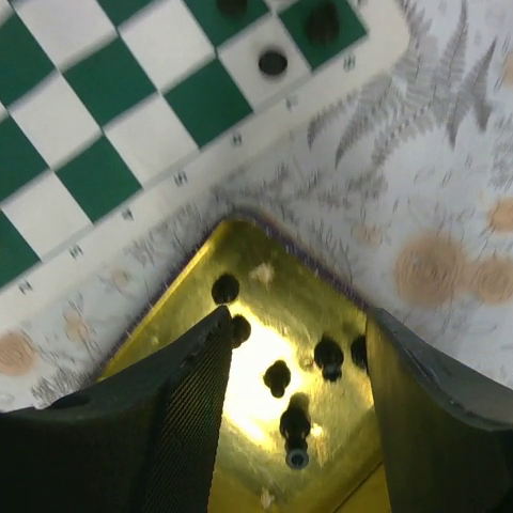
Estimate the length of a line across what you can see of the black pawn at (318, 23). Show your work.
True span ≈ 1.8 cm
Edge pixels: (305, 23), (339, 23)
Apparent span = 339 - 305 = 34 px
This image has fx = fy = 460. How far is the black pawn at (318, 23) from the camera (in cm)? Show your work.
Distance = focal length · true span / apparent span = 460 · 1.8 / 34 = 24.4 cm
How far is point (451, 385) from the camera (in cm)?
8.3
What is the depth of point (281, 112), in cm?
25.3
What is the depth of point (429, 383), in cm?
8.5
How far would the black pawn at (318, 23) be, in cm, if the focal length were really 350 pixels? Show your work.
Distance = focal length · true span / apparent span = 350 · 1.8 / 34 = 18.5 cm
